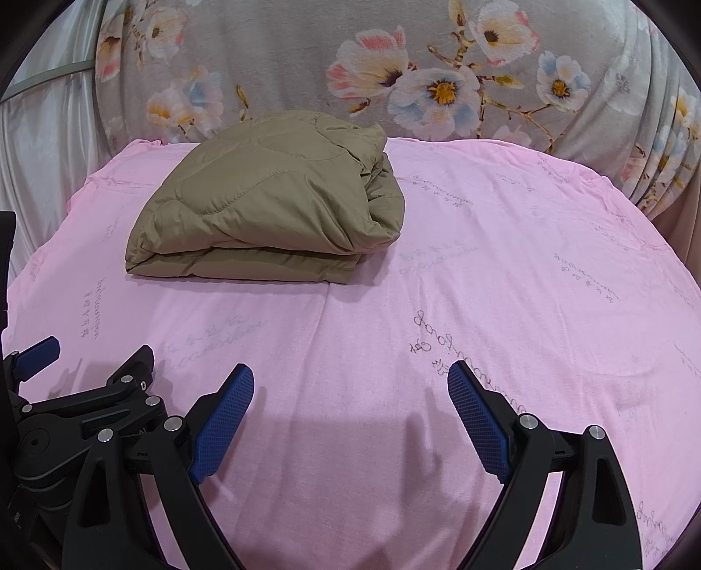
Operator: How far does the camera sit from the pink sheet at (482, 272)? No need to be exact.
Robot: 22 centimetres.
Operator: how much further back is the surface at (500, 259) compared to the surface at (258, 431)
No need to be exact.
Robot: The surface at (500, 259) is 12 centimetres farther back.
Operator: Is the distance from the camera to the surface at (146, 207) smaller than the distance from the camera to the surface at (464, 236)? Return a boolean.
Robot: True
Operator: Distance from camera: which is greater, the surface at (485, 154) or the surface at (367, 64)?
Robot: The surface at (485, 154) is further away.
Operator: how far is it the pink sheet at (482, 272) to the surface at (258, 431)
No need to be exact.
Robot: About 21 centimetres.
